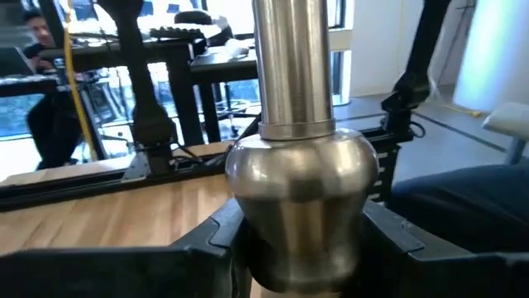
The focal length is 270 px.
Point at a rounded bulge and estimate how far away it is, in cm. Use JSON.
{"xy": [300, 170], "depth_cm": 6.4}
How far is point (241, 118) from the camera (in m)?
2.843
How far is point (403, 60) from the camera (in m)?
3.264
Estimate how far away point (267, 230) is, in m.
0.071
